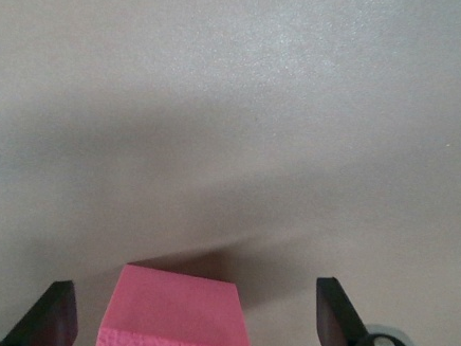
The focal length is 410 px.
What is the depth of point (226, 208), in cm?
20.9
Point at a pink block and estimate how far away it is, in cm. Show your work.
Location: (173, 328)
Edges: (100, 325), (244, 325)
Span in the image = 244 − 100 = 144 px
Real span ≈ 5.8 cm
Distance from the camera = focal length × real span / span in the image = 410 × 5.8 / 144 = 16.5 cm
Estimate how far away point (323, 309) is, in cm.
13.9
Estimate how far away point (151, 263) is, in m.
0.21
